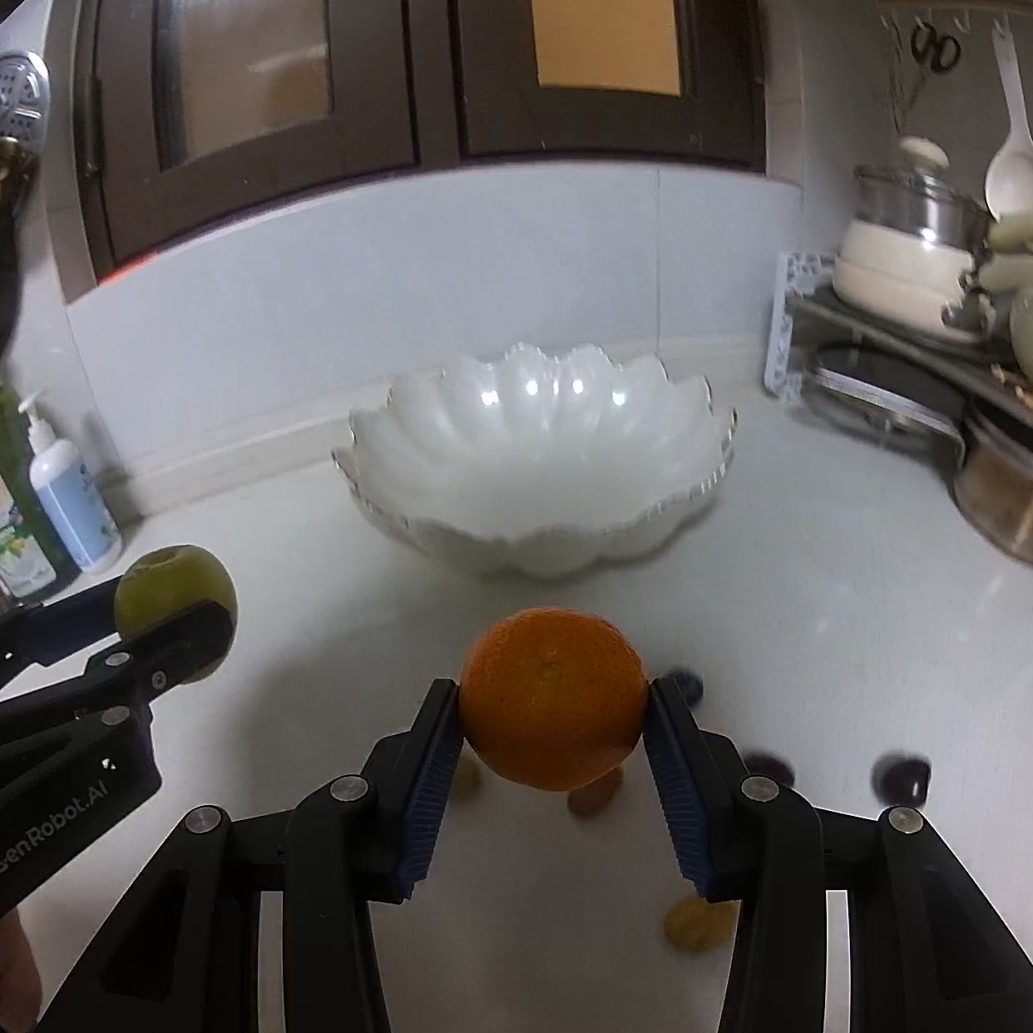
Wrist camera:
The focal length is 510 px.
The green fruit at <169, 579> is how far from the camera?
12.8 centimetres

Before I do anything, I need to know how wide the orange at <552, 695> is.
4.0 centimetres

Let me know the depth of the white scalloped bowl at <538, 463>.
41.6 centimetres

